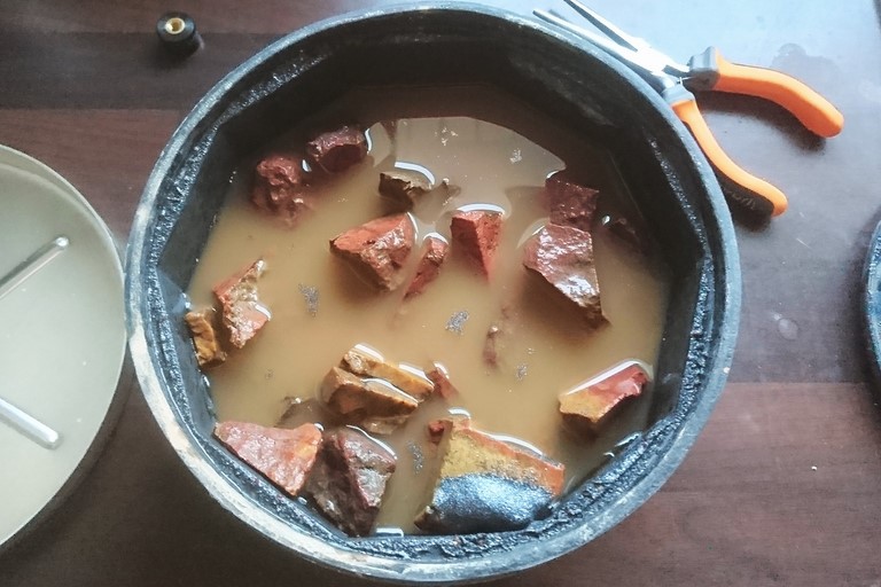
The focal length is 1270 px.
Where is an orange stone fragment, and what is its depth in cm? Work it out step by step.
Position in the image: (274, 451)
Opposite edges: (215, 430), (313, 463)
Span in pixels = √((313 - 215)² + (463 - 430)²) = 103 px
Real span ≈ 4.1 cm
Depth = focal length × real span / span in pixels = 1270 × 4.1 / 103 = 50.6 cm
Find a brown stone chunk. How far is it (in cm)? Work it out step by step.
Position in the image: (488, 484)
Opposite edges: (435, 486), (563, 479)
Span in pixels = √((563 - 435)² + (486 - 479)²) = 128 px
Real span ≈ 5.0 cm
Depth = focal length × real span / span in pixels = 1270 × 5.0 / 128 = 49.6 cm
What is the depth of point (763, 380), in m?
0.561
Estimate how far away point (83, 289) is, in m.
0.577
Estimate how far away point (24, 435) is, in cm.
56.1
